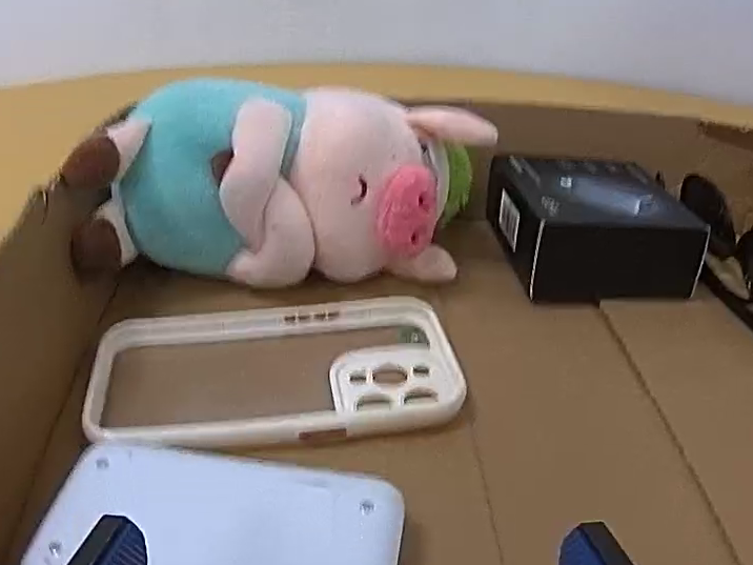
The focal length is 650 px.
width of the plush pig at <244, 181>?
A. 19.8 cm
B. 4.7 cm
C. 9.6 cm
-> C
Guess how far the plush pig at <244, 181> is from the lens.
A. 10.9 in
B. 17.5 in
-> A
